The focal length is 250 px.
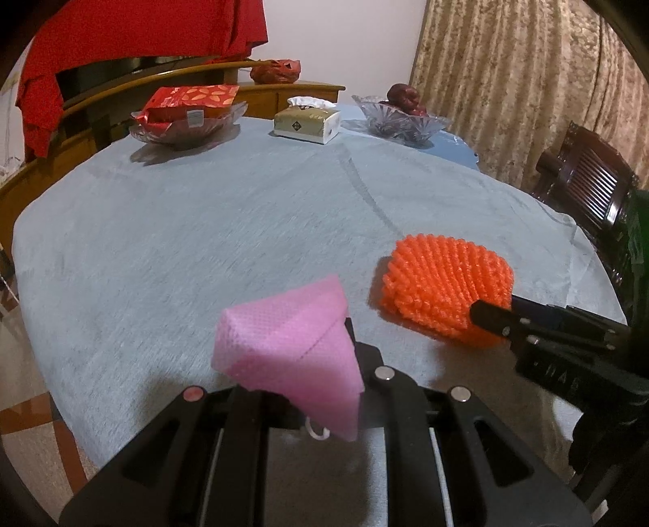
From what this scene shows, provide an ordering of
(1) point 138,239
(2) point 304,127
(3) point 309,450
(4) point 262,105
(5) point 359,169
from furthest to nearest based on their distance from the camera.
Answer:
(4) point 262,105 → (2) point 304,127 → (5) point 359,169 → (1) point 138,239 → (3) point 309,450

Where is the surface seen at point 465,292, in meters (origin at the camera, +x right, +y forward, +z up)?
(0.096, 0.154, -0.018)

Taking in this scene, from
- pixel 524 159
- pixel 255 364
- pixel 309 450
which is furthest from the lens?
pixel 524 159

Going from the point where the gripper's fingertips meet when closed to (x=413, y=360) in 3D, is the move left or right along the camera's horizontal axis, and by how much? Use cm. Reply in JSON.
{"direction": "right", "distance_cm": 5.8}

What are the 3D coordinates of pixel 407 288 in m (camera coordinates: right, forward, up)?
(0.055, 0.163, -0.015)

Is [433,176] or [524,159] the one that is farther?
[524,159]

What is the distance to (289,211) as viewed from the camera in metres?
0.258

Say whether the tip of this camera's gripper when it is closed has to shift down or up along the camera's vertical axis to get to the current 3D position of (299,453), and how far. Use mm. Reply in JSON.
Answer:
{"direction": "down", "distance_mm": 64}

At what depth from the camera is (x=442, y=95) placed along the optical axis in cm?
168.6

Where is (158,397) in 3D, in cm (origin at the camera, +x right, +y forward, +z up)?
(-10.1, 10.9, -7.8)

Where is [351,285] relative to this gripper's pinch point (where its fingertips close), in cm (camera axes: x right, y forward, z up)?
(2.0, 6.3, 2.0)

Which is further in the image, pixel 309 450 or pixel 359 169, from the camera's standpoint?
pixel 359 169

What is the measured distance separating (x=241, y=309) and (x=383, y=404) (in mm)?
52

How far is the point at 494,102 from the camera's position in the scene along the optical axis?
53.92 inches

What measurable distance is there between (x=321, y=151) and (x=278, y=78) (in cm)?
94.2

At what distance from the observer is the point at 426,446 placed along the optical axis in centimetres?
4.6

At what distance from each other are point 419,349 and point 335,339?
0.106 metres

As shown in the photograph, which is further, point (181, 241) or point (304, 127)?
point (304, 127)

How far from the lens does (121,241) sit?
0.196 meters

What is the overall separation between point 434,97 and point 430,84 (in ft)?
0.489

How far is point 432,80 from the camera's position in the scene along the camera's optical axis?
5.513 ft

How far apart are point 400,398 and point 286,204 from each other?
0.240m

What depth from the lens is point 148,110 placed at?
0.254m

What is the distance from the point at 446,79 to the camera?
1.568 metres

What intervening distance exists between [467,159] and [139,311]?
770 millimetres

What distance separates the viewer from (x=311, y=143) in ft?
1.423

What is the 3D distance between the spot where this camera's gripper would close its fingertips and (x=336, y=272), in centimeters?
7.8
